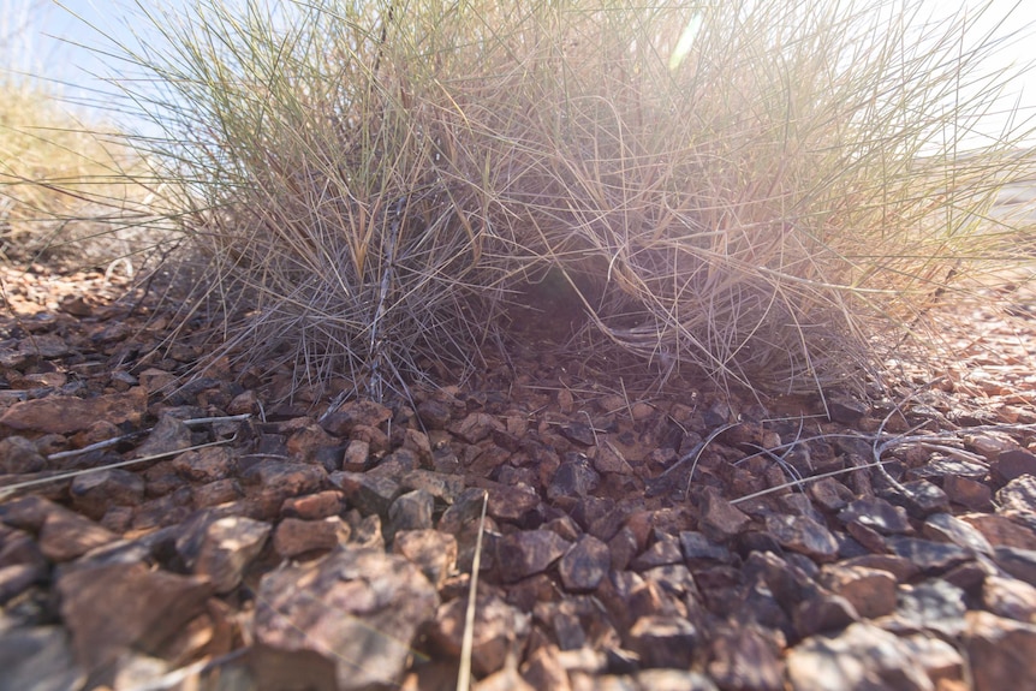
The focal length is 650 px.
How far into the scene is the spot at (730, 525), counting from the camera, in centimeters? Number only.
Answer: 28.3
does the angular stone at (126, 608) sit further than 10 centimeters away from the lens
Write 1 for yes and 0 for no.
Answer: 1
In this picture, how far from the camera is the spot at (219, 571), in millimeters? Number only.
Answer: 229
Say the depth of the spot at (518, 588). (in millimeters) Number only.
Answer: 248
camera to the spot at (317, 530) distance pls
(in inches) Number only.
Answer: 10.0
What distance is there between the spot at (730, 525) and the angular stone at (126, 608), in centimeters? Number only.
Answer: 23.1
